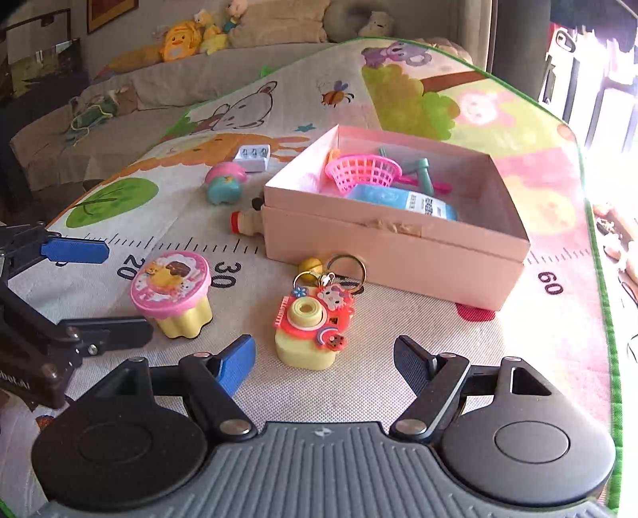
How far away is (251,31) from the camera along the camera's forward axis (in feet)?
3.35

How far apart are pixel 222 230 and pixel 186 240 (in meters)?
0.04

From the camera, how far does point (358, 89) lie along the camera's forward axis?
0.54 meters

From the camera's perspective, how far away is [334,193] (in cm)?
33.9

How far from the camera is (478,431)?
0.05 m

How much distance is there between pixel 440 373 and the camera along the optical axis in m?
0.08

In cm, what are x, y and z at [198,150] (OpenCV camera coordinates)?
(-22.4, -21.4, 47.1)

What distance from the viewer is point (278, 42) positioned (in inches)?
40.69

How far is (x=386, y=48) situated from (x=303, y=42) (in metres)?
0.72

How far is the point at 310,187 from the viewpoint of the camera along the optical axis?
303 millimetres

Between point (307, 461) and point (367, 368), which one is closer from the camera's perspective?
point (307, 461)

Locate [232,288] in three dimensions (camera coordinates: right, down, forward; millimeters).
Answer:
(-72, 15, 227)

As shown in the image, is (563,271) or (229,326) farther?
(563,271)

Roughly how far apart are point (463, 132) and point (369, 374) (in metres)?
0.44

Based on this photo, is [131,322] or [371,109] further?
[371,109]

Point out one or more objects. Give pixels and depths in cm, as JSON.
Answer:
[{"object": "small yellow bell", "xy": [311, 264], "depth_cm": 22.5}, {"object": "pink box", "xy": [395, 255], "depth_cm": 20.8}, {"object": "pink-lidded cup toy", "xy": [172, 293], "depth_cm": 16.3}, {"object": "play mat", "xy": [373, 352], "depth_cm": 18.7}, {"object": "blue packet", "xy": [399, 197], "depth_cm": 24.4}, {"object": "pink toy basket", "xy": [363, 171], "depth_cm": 28.4}]

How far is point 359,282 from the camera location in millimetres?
234

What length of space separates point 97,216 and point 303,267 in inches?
12.13
